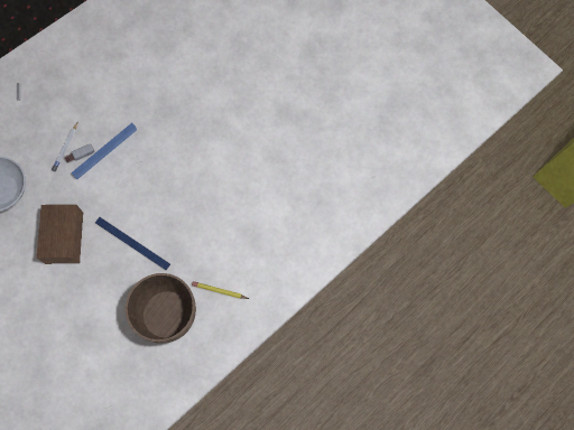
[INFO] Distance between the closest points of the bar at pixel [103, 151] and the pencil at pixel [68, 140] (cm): 3
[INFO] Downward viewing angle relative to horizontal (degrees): 72
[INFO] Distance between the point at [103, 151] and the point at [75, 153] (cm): 5
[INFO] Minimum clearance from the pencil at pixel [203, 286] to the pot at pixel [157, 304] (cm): 2
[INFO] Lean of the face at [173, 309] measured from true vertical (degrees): 90
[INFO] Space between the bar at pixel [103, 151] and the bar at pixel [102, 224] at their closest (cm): 9
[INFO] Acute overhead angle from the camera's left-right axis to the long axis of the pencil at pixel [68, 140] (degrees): 71
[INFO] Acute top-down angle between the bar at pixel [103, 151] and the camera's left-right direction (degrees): 45
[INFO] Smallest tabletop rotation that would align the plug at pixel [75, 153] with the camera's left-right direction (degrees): 28
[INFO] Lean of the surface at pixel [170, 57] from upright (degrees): 90
